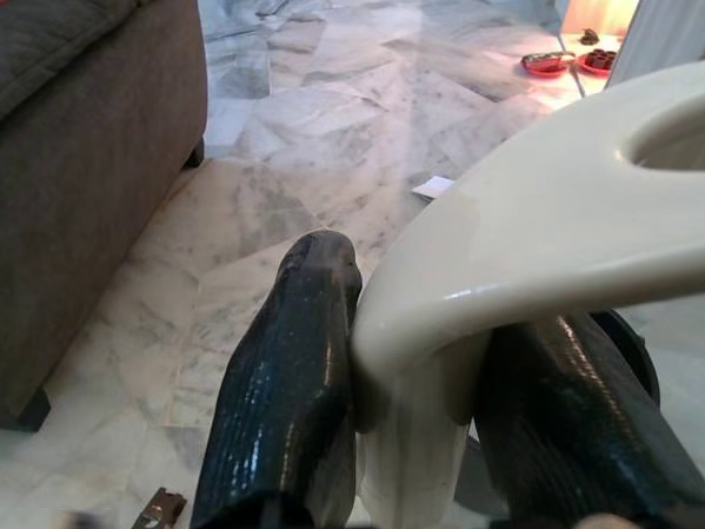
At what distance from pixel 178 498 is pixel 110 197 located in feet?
1.656

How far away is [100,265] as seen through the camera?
83.8cm

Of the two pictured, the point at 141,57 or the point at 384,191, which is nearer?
the point at 141,57

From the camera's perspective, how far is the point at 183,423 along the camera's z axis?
806mm

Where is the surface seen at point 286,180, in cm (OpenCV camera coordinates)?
(-17.3, -21.7, 124.5)

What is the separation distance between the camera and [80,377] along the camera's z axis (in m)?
0.863

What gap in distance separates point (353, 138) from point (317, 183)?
0.232 m

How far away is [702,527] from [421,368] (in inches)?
1.67

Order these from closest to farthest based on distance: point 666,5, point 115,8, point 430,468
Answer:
point 430,468
point 115,8
point 666,5

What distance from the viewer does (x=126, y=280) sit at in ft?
3.303

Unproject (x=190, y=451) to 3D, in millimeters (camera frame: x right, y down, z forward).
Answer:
(-264, 304, 776)

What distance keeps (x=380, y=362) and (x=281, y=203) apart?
1148mm

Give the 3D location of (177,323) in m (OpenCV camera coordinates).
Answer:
(-0.344, 0.116, 0.935)

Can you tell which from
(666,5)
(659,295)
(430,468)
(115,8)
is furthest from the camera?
(666,5)

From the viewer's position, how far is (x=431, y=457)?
0.084 m

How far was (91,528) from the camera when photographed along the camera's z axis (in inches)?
27.80

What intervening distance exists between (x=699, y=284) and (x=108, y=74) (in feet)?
3.032

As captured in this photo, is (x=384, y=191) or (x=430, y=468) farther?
(x=384, y=191)

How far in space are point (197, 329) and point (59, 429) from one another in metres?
0.275

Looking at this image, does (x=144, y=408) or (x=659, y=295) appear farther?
(x=144, y=408)

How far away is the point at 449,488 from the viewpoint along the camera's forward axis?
3.86 inches

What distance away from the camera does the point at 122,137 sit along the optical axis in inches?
33.06

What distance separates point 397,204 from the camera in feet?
3.876
